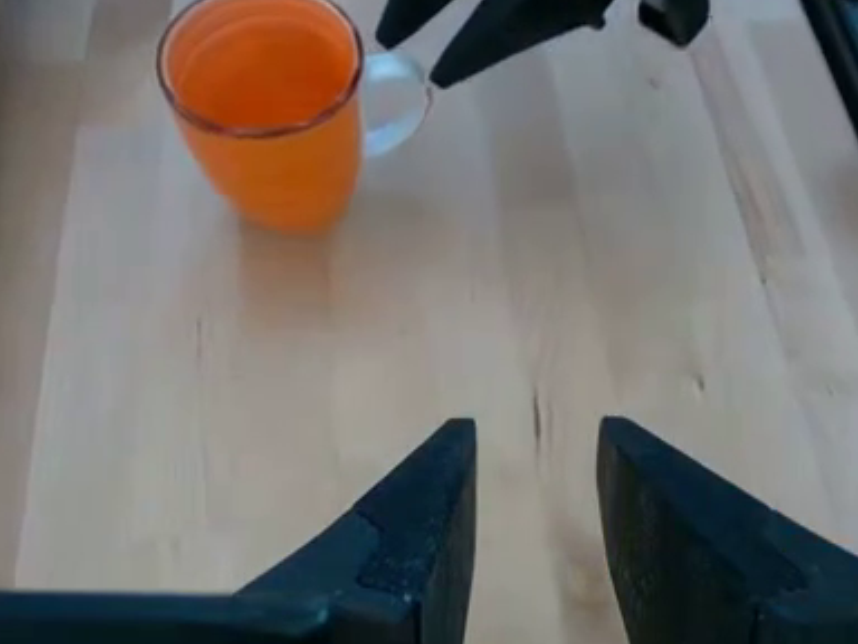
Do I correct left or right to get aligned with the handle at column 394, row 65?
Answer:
left
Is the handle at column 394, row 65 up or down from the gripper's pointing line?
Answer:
up
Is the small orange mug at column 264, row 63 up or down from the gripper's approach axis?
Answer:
up
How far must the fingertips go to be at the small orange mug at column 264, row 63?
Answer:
approx. 298 millimetres
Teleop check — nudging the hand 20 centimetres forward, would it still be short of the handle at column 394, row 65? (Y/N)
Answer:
Y
